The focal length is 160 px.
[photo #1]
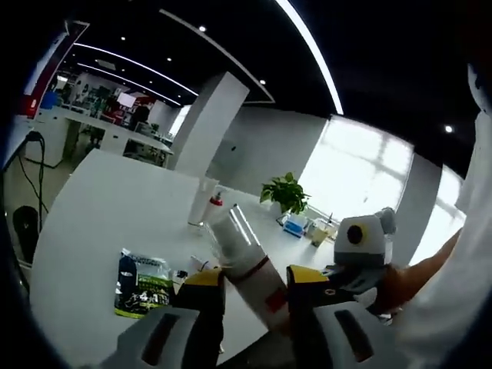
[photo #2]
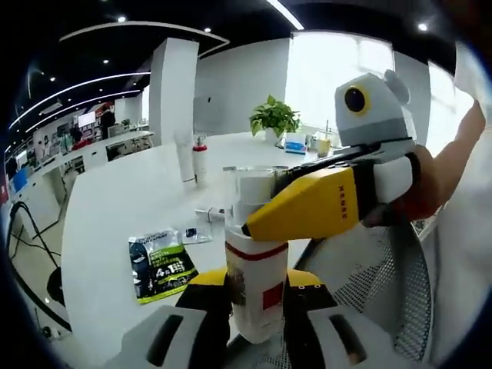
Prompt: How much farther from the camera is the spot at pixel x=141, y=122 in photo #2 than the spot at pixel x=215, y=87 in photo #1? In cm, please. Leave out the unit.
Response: 152

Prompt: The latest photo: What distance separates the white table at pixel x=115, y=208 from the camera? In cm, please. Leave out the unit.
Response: 34

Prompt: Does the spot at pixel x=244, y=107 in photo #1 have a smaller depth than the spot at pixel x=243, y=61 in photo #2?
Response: No

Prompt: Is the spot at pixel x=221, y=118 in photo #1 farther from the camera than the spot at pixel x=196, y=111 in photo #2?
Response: No

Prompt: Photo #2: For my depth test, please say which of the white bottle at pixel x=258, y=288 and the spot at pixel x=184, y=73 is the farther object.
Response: spot at pixel x=184, y=73

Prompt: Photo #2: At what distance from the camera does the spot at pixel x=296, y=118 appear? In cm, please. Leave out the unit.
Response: 117

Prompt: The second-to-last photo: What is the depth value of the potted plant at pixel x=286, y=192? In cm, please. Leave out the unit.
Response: 125

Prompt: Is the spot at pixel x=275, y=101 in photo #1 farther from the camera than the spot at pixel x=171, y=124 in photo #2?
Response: Yes

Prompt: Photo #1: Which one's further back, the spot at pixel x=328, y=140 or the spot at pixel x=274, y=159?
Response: spot at pixel x=274, y=159

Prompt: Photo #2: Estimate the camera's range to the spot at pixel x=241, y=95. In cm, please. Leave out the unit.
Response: 265

